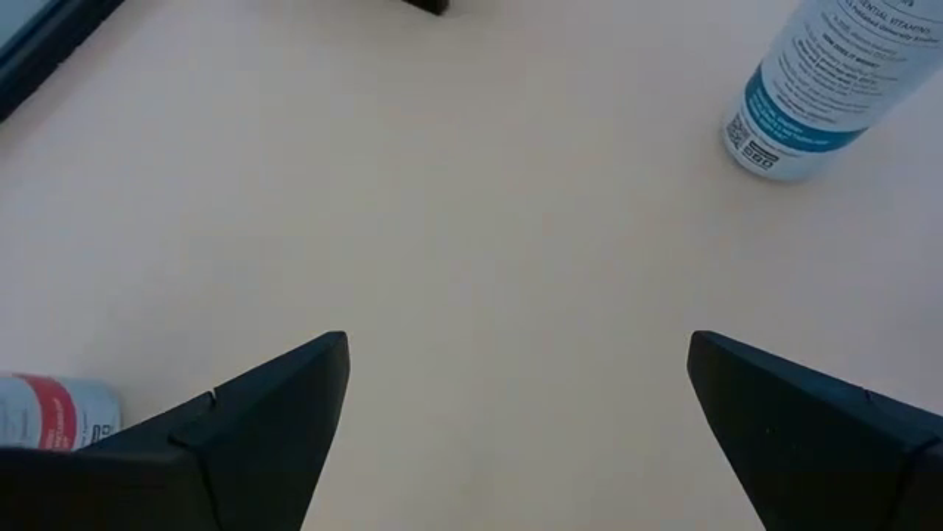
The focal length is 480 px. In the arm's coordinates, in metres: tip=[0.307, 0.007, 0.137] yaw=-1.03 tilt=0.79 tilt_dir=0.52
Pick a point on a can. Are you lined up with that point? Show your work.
Can: at (61, 412)
Where the gripper would land if it went straight down: (494, 424)
Error right in the image ≈ -0.181 m
Error up in the image ≈ 0.001 m
Image right, in the arm's axes = (cos(yaw), sin(yaw)) = (cos(-1.03), sin(-1.03)) = (0.515, -0.857)
Image up, in the arm's axes = (-sin(yaw), cos(yaw)) = (0.857, 0.515)
Move = error right * image right + error up * image up = -0.181 * (0.515, -0.857) + 0.001 * (0.857, 0.515) = (-0.092, 0.156) m
Goal = tip + move = (0.307, 0.007) + (-0.092, 0.156) = (0.215, 0.163) m
Distance to move = sqrt((-0.092)^2 + 0.156^2) = 0.181 m
Lined up (within 0.02 m)? 0.181 >= 0.02, so no
